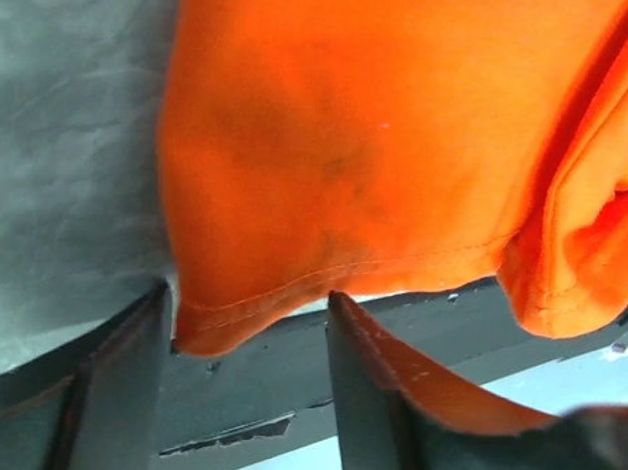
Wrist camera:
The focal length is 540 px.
At what distance from the camera does point x=465, y=385 appear?
Answer:
8.5 centimetres
Which is further into the scene, point x=565, y=41 or point x=34, y=261?
Answer:
point x=565, y=41
So how far away from us is point x=22, y=415 in this picture?
Answer:
6.2 centimetres
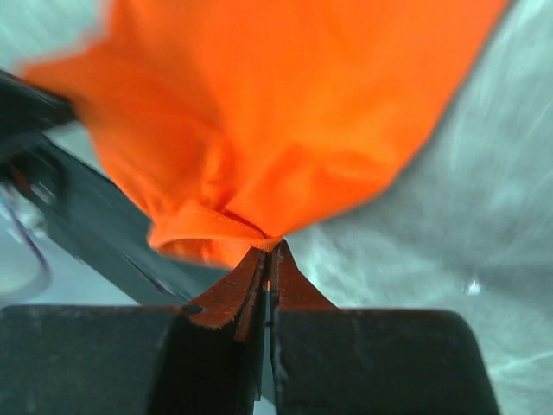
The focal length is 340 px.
At what distance from the camera does point x=413, y=73 appear?
Answer:
14.3 centimetres
Which is further into the scene, point x=285, y=88 or point x=65, y=134?
Answer:
point x=65, y=134
So how far away from us is point x=212, y=172 in this picture?
Answer:
18.9 centimetres
